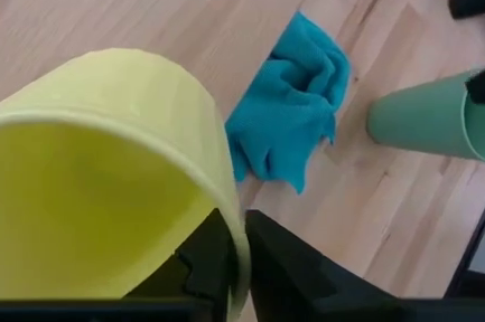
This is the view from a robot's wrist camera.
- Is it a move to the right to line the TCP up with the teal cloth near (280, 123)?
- Yes.
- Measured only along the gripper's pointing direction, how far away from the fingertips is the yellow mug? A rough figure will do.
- 3 cm.
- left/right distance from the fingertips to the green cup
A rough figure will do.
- Right: 20 cm.
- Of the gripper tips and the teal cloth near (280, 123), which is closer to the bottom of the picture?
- The gripper tips.
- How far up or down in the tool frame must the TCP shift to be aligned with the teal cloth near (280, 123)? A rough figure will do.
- Down: 2 cm.
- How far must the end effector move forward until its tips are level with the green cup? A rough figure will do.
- 24 cm.
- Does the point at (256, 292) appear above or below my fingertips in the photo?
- Below.
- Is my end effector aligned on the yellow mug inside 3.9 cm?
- No.
